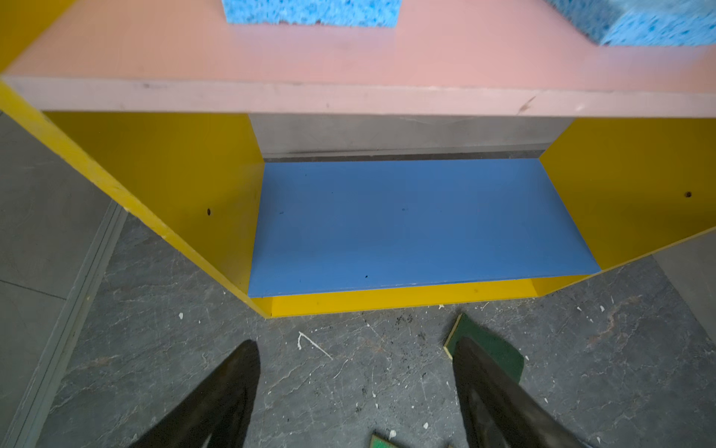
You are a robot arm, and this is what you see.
Question: If someone meant to list the green sponge near column 503, row 353 and the blue sponge near column 329, row 16 from left to right but mistakenly went right to left, which would they name first, the blue sponge near column 329, row 16 or the green sponge near column 503, row 353?
Answer: The green sponge

Question: Picture this frame reflected across its vertical center line. On which side of the blue sponge near column 329, row 16, right or left, does the green sponge near column 503, row 353 land?
Answer: Left

